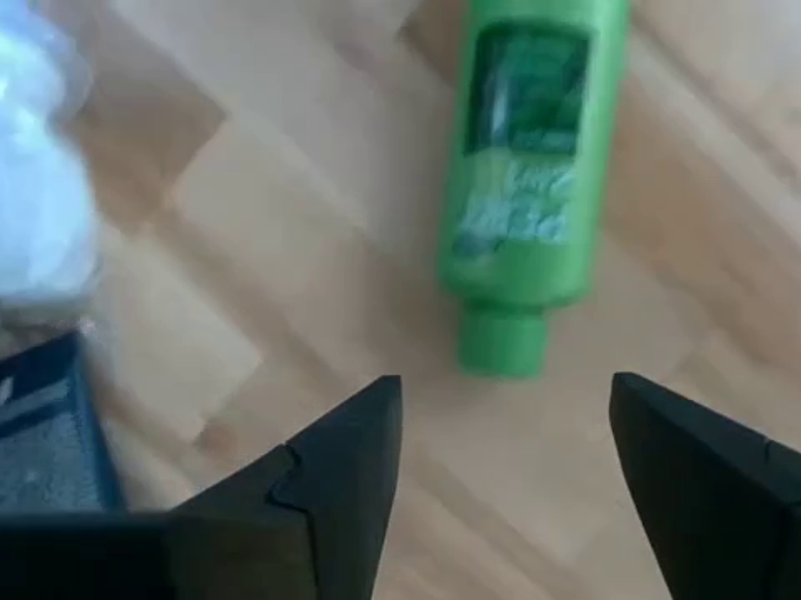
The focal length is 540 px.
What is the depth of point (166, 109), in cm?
14.3
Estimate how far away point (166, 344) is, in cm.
15.0
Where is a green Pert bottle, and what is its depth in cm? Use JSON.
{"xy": [544, 44], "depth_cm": 11.8}
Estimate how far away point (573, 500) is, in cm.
15.5
